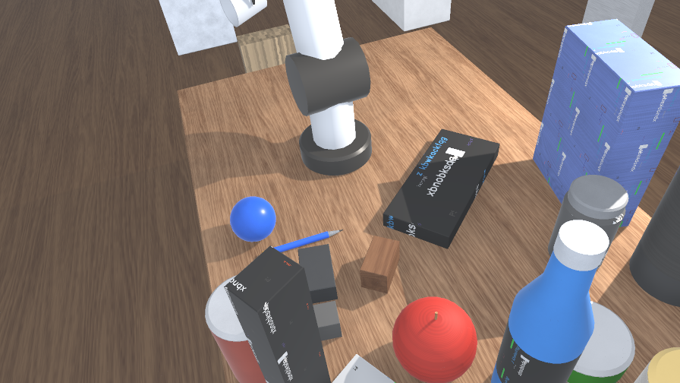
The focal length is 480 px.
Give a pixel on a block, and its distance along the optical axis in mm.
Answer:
(380,264), 554 mm

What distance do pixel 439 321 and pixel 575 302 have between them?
0.140 meters

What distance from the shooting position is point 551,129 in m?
0.639

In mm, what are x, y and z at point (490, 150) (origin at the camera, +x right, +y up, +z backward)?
(220, 59, -695)

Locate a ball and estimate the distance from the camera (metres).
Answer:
[253, 219], 0.602 metres

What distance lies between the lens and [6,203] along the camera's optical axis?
1.988 metres

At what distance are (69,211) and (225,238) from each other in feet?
5.150

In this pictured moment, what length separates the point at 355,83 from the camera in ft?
2.099

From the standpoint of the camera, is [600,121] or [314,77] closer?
[600,121]

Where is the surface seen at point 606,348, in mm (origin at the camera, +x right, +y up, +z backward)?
(255, -150, -458)

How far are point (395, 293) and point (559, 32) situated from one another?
2.532m

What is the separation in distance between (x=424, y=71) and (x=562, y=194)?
1.286ft

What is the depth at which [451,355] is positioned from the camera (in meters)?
0.437

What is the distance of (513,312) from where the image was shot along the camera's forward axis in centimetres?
38.0

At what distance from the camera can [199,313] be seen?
1514 millimetres

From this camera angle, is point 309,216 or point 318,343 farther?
point 309,216

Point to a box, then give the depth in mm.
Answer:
[442, 188], 649 mm

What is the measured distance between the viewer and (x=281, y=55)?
2431mm

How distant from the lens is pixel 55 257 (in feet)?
5.721

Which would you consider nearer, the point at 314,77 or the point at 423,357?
the point at 423,357
